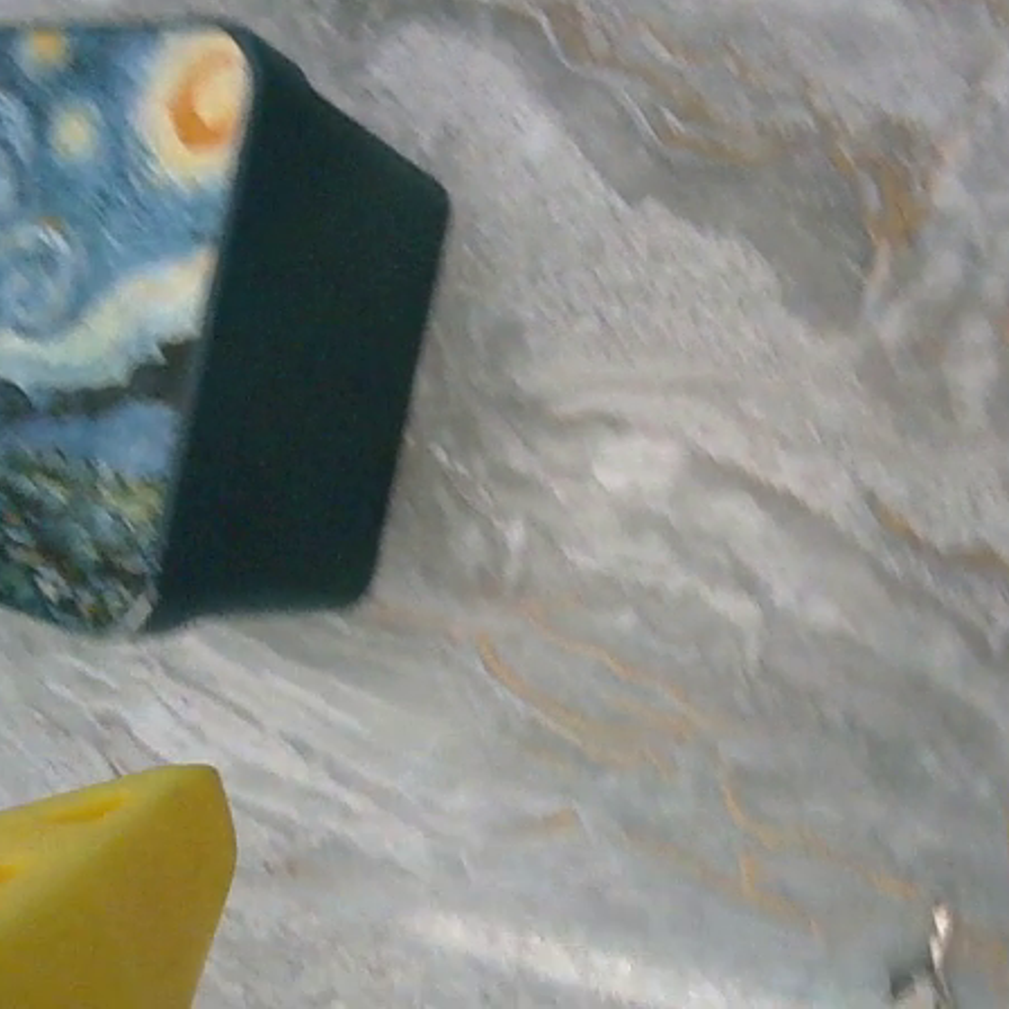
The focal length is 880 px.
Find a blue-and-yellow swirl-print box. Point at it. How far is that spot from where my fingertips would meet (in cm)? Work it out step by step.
Where the fingertips would meet: at (623, 802), depth ≈ 9.3 cm
Blue-and-yellow swirl-print box: at (163, 264), depth ≈ 17.7 cm
Ahead = object depth − fingertip depth = 17.7 − 9.3 = 8.4 cm
Right of the fingertips ≈ -9.2 cm
Down from the fingertips ≈ -7.7 cm
Total distance = √(ahead² + right² + down²) = √(8.4² + (-9.2)² + (-7.7)²) = 14.6 cm
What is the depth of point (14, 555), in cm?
18.5
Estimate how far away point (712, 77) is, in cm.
21.9
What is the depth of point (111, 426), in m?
0.178
